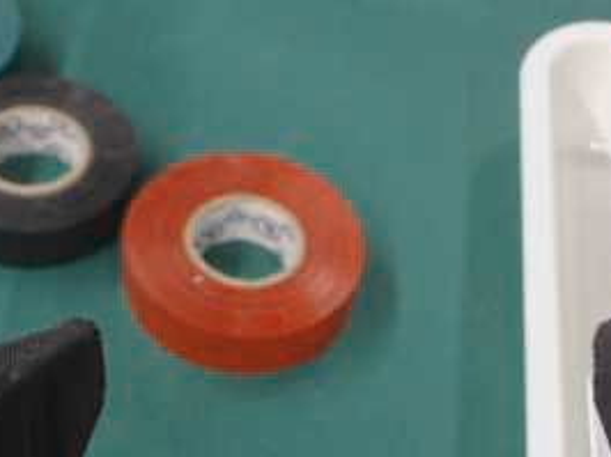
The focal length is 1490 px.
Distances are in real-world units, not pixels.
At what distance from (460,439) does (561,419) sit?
4.7 centimetres

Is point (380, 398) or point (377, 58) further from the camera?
point (377, 58)

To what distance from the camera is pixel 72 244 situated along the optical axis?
0.453m

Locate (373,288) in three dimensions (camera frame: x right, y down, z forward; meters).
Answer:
(0.021, 0.019, 0.463)

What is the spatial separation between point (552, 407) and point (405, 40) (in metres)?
0.187

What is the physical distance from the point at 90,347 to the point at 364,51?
1.292 feet

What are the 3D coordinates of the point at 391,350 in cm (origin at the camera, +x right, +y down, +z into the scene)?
(2.6, 3.7, 44.9)

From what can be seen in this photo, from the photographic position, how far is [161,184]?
18.00 inches

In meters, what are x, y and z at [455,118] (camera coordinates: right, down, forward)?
(0.052, -0.038, 0.515)

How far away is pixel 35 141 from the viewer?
478 mm

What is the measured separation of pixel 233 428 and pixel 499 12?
210mm

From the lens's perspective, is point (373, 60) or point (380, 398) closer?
point (380, 398)

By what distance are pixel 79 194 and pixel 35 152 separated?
0.034 m

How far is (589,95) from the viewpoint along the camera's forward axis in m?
0.496

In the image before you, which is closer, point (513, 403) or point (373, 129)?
point (513, 403)

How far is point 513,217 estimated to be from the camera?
48.9 centimetres

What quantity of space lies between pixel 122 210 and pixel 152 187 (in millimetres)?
14

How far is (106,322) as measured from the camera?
1.459ft

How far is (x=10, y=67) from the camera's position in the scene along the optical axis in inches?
19.91

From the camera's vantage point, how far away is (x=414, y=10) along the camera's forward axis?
21.58 inches

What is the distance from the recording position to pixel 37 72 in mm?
508
